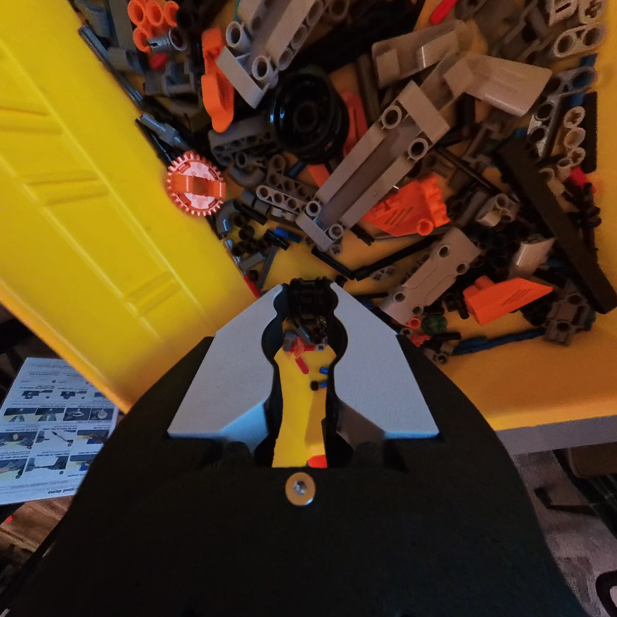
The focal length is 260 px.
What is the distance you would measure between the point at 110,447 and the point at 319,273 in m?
0.129

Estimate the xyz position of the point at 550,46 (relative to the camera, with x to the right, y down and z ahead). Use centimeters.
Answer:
(9.2, -10.0, 9.9)

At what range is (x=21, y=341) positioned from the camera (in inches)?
34.19

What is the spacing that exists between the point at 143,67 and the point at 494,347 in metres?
0.244

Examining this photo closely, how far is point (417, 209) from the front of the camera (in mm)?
133

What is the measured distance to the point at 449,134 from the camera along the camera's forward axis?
0.114 metres

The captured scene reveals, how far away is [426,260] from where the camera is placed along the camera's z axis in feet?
0.446

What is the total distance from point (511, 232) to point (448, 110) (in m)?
0.065

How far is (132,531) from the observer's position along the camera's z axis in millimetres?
45

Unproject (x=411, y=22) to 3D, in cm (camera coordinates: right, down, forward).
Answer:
(4.1, -11.2, 10.2)

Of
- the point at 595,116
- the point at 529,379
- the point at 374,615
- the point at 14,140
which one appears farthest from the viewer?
the point at 529,379

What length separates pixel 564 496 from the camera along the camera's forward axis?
1.348 meters

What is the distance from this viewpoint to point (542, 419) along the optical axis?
0.442 feet

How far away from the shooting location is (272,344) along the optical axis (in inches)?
4.01

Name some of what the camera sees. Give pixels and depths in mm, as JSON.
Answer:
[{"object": "long grey panel", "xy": [377, 160], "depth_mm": 116}, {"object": "printed picture sheet", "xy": [50, 430], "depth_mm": 773}, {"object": "orange gear", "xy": [195, 183], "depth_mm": 135}, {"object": "black wheel hub", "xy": [308, 113], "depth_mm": 112}]

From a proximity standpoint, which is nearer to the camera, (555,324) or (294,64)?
(294,64)

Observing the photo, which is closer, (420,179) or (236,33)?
(236,33)

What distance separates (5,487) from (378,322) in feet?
3.517
